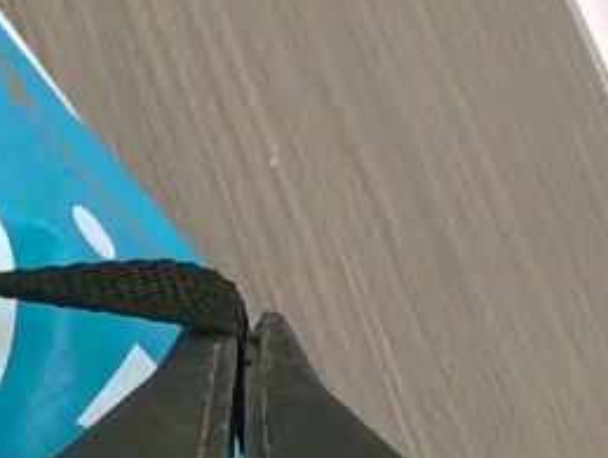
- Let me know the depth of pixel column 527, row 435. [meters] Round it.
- 0.38 m
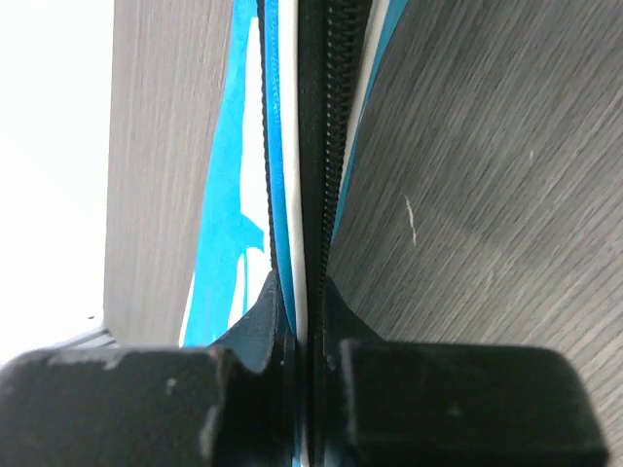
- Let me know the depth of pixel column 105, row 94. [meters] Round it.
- 0.39 m
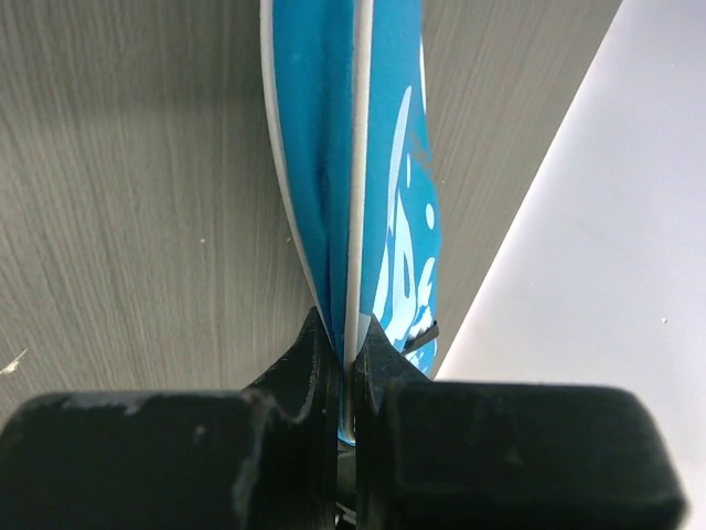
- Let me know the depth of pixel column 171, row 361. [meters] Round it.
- 0.33 m
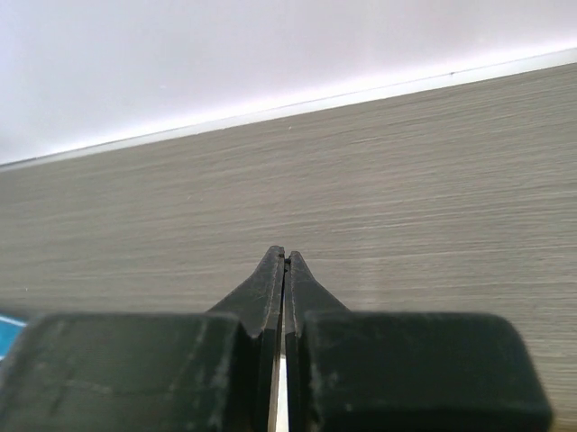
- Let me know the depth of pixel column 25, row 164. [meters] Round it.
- 0.64 m
